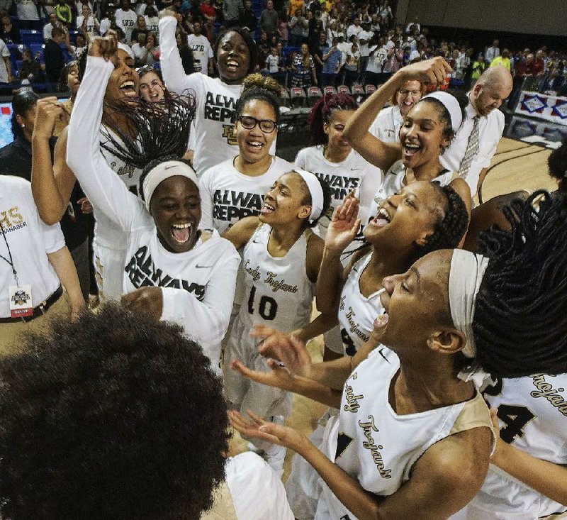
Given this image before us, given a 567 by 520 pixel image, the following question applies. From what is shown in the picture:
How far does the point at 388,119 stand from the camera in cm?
388

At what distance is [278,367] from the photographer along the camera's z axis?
1.68 metres

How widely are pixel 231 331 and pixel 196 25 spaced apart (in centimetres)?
773

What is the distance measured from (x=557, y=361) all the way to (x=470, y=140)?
9.90 ft

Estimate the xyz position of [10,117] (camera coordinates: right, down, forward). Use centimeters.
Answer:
(-276, -144, 458)

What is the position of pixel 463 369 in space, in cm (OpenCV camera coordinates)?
(47, 28, 117)

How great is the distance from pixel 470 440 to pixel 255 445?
1.54 meters

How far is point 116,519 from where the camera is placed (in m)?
0.65

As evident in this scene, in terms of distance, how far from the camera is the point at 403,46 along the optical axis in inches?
526

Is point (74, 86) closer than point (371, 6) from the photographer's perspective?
Yes

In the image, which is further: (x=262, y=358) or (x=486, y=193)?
(x=486, y=193)

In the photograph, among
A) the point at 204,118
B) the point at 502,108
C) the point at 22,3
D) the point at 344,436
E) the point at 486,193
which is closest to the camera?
the point at 344,436

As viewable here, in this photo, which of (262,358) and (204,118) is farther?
(204,118)

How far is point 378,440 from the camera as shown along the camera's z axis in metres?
1.30

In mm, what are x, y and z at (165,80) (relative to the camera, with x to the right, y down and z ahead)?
(-823, -1251, 3156)

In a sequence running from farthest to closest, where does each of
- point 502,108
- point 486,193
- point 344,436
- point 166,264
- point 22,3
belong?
1. point 502,108
2. point 22,3
3. point 486,193
4. point 166,264
5. point 344,436

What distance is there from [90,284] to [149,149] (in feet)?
5.42

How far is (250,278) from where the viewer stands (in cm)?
229

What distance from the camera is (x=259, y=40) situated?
10633 mm

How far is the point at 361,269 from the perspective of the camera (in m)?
1.96

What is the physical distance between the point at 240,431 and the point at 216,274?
654mm

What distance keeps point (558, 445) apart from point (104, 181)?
6.21 feet

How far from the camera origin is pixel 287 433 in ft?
4.63
